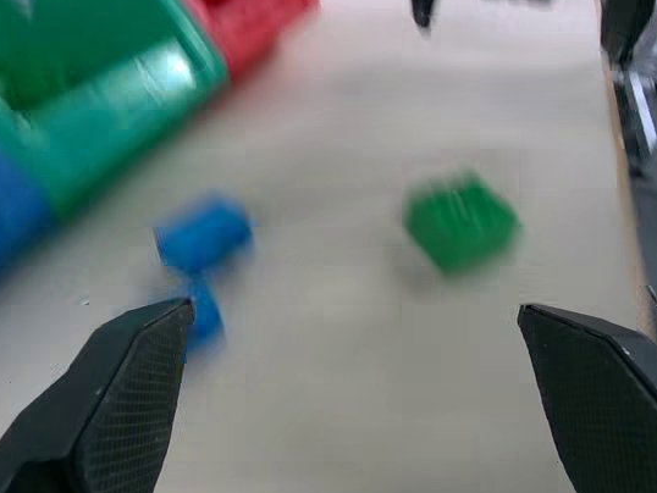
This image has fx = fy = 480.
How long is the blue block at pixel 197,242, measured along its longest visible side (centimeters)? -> 3.9 cm
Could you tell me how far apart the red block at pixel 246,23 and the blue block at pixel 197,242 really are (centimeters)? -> 16.2 cm
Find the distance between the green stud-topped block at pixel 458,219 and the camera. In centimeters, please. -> 19.0 cm
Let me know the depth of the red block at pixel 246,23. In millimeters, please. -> 271 mm
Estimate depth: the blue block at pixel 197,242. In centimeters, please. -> 18.0 cm
